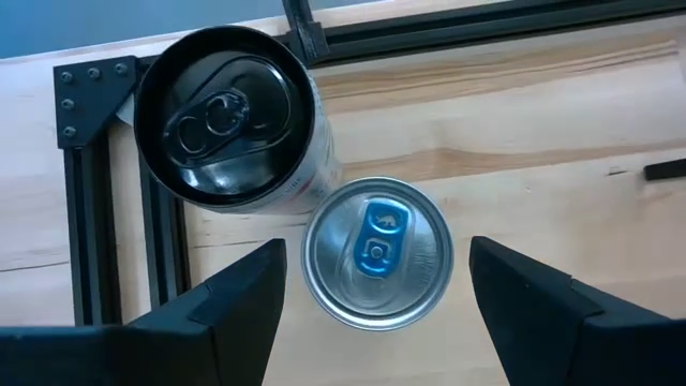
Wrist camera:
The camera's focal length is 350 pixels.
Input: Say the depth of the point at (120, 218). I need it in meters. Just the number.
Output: 0.257
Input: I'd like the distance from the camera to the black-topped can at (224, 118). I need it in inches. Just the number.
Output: 4.0
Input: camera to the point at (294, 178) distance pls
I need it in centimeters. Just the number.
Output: 10.2
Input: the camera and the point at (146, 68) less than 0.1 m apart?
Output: no
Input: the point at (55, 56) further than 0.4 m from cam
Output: no
